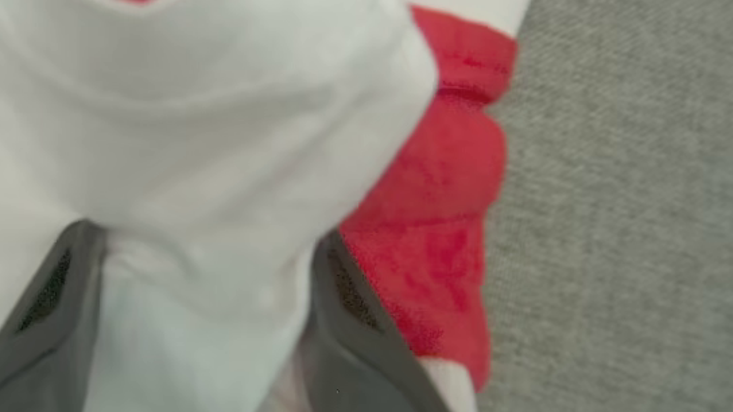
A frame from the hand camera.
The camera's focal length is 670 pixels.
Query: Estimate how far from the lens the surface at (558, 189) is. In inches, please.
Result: Somewhere near 4.5 inches.
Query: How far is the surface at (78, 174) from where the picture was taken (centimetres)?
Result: The camera is 9.4 centimetres from the surface at (78, 174).
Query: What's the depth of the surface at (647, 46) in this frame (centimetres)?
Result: Somewhere near 12.1 centimetres.
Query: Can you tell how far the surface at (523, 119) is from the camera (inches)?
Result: I'd estimate 4.5 inches.
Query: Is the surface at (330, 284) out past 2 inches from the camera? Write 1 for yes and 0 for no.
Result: 1
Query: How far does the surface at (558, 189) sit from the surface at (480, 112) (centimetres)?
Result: Roughly 1.7 centimetres.
